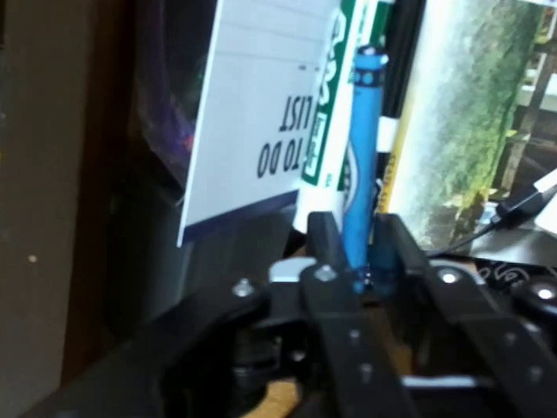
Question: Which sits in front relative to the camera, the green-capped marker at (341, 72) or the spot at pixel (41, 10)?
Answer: spot at pixel (41, 10)

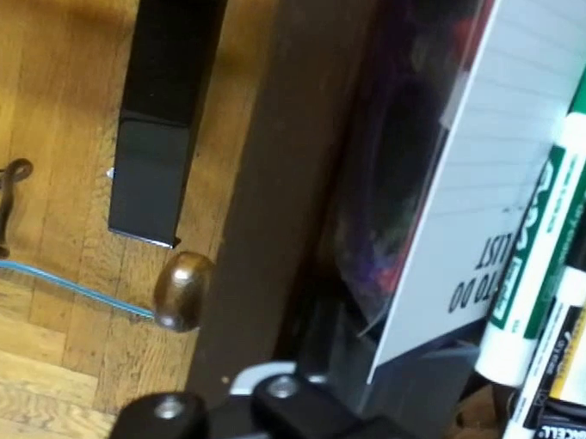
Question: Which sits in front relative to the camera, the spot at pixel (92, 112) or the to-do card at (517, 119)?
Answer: to-do card at (517, 119)

